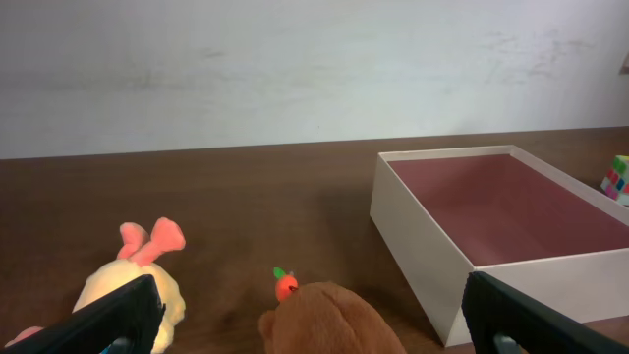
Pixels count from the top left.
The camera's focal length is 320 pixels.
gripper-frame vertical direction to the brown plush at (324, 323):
down
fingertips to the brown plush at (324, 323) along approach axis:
2.4 in
